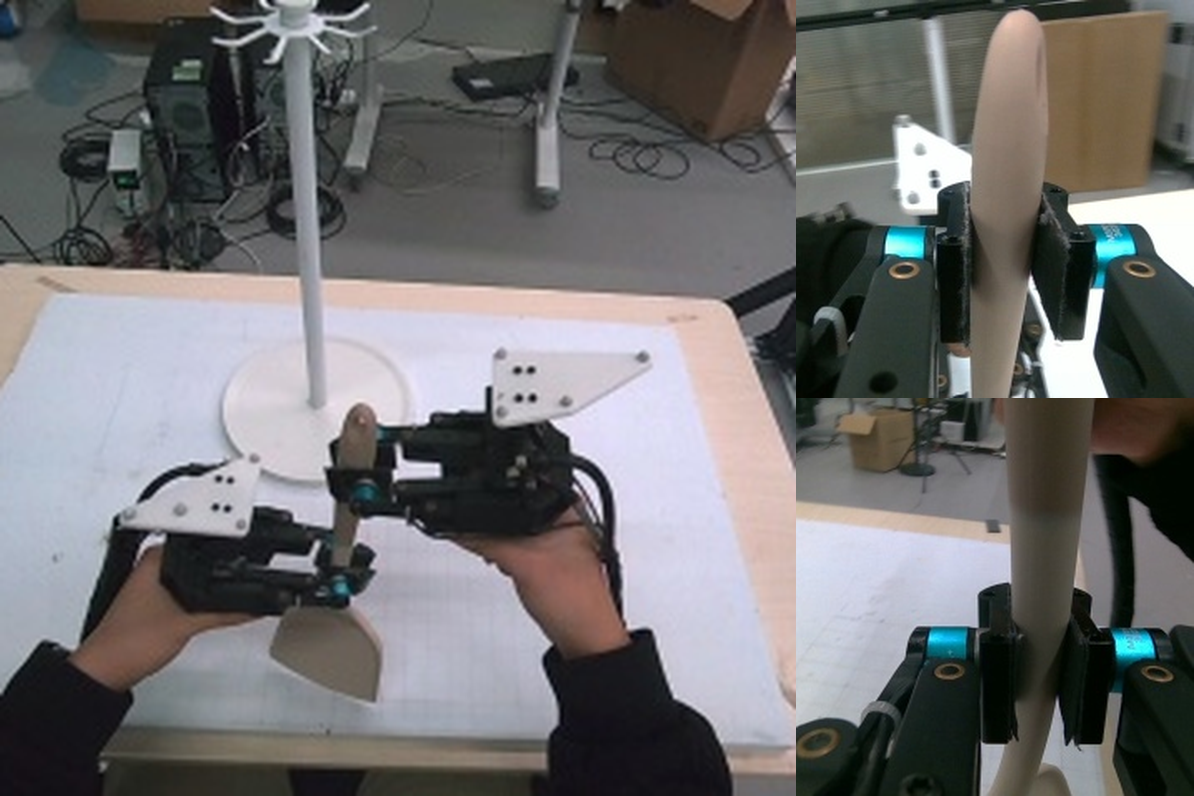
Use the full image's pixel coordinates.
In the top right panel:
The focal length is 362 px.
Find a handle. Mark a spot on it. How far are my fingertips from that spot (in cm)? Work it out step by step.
Where the fingertips would meet: at (990, 219), depth ≈ 11.2 cm
Handle: at (1009, 166), depth ≈ 8.4 cm
Ahead = object depth - fingertip depth = 8.4 - 11.2 = -2.8 cm
Right of the fingertips ≈ 0.2 cm
Down from the fingertips ≈ -1.4 cm
Distance = sqrt(ahead^2 + right^2 + down^2) = sqrt((-2.8)^2 + 0.2^2 + (-1.4)^2) = 3.1 cm
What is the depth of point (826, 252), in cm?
34.3
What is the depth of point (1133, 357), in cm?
6.3
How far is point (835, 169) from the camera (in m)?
2.781
